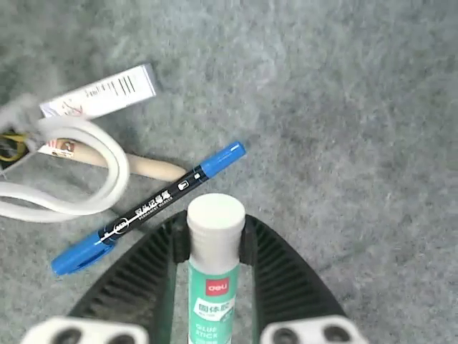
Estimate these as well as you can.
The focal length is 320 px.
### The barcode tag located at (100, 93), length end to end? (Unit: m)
0.060 m.

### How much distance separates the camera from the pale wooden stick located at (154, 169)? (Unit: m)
0.194 m.

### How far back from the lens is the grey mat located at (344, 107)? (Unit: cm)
18.8 cm.

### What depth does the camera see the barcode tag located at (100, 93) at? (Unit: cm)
17.5 cm.

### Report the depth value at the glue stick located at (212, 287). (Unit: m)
0.127 m.

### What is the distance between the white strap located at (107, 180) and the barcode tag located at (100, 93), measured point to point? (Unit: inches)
2.0 in.

